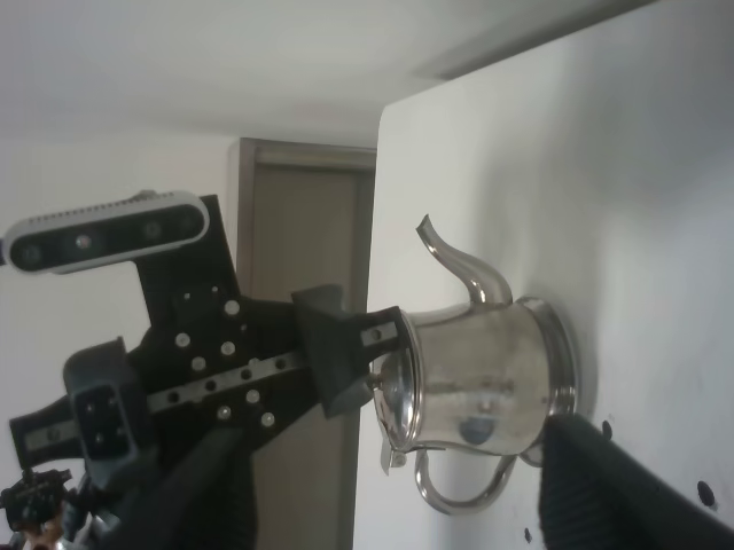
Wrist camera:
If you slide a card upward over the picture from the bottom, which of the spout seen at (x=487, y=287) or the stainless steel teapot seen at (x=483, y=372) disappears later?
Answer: The spout
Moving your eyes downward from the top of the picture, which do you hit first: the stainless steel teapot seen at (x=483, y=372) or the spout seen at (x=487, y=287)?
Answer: The spout
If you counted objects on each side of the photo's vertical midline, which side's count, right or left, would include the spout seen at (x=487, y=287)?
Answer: Right
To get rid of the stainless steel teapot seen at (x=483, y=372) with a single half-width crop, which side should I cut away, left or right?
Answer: Right
